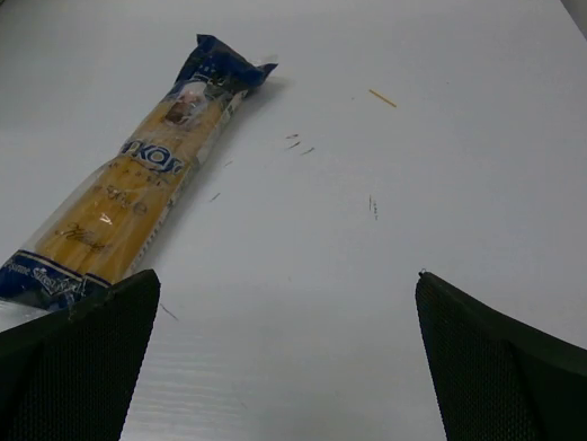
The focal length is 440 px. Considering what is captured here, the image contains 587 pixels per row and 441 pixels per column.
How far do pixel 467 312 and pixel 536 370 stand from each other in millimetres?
32

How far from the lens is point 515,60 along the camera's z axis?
428mm

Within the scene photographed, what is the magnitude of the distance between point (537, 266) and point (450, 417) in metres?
0.21

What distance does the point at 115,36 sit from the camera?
488 millimetres

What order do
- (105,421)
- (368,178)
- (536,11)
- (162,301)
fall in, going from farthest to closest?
(536,11)
(368,178)
(162,301)
(105,421)

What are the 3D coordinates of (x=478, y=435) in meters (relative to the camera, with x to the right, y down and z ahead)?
(0.041, 0.048, 0.096)

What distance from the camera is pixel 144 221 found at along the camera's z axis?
0.29 meters

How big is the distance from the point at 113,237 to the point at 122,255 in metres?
0.01

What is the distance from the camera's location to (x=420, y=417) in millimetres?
231

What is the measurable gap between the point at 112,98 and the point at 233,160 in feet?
0.49

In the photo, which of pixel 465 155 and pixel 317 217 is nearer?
pixel 317 217

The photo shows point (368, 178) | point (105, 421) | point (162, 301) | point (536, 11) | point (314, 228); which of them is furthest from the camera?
point (536, 11)

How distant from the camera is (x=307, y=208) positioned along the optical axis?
0.32 m

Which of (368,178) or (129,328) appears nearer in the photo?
(129,328)

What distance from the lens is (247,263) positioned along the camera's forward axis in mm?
296

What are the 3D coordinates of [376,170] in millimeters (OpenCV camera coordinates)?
(65, -38, 343)

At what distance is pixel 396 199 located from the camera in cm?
32.5

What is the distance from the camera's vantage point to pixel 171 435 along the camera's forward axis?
0.760ft

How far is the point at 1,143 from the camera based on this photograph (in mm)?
383

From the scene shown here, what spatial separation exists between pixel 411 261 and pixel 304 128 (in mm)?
153

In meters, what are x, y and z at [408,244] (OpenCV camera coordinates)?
(0.078, 0.016, 0.300)

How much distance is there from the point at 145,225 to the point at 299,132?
15.1 centimetres
